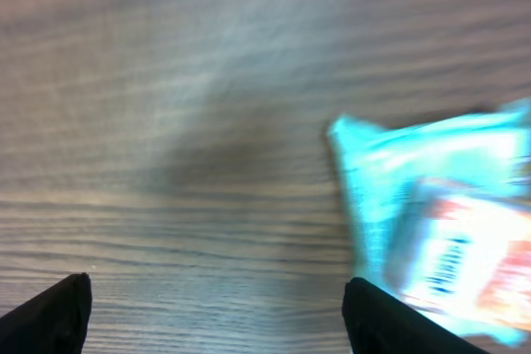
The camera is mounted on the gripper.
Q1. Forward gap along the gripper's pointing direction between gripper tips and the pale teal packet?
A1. 52 millimetres

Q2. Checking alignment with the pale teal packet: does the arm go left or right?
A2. right

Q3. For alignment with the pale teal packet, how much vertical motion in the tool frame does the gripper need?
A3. 27 millimetres up

